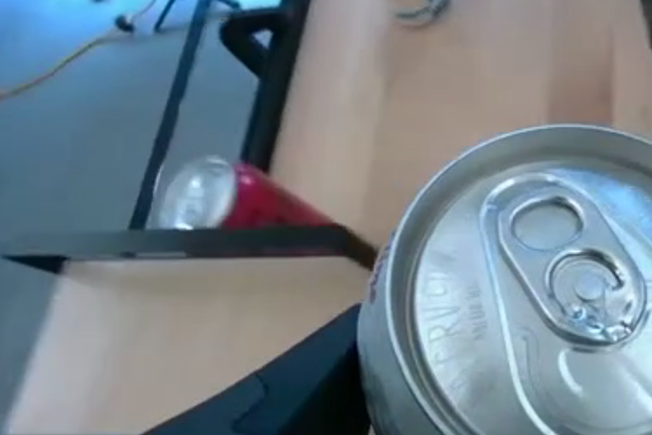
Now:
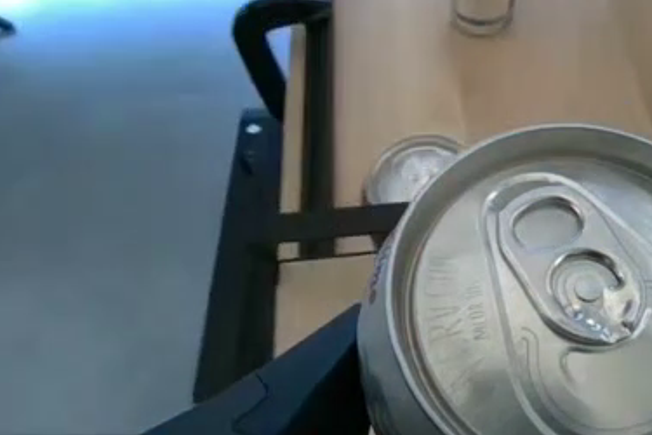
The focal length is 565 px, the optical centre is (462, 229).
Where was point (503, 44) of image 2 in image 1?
[434, 33]
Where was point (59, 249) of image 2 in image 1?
hidden
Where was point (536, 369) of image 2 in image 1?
moved
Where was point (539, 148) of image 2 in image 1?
moved
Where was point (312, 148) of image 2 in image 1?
[257, 143]
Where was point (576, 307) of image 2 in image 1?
moved
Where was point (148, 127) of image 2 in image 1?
hidden
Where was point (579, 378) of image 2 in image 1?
moved
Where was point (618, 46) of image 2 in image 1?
[543, 27]
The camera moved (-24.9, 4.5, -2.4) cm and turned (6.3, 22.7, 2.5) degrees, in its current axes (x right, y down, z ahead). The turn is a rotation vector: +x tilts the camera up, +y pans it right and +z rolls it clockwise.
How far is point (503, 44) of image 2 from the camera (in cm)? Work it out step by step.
Same point in image 1: (434, 33)
Lens distortion: small
Without the rotation = (434, 33) rotated by (-6.3, -22.7, -2.5) degrees = (189, 91)
Disparity in x = 189 - 503 = -314 px
Pixels from centre = 189 - 462 = -273 px
Depth = (focal length · move right - pixels from centre · move ahead) / disparity = (565 · (-24.9) - (-273) · (-2.4)) / (-314) = (-14068.5 - 655.2) / (-314) = -14723.7 / (-314) = 46.9 cm
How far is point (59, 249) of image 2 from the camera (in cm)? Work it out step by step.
Same point in image 1: hidden, so can't triangulate
Estimated depth ≈ 135.1 cm
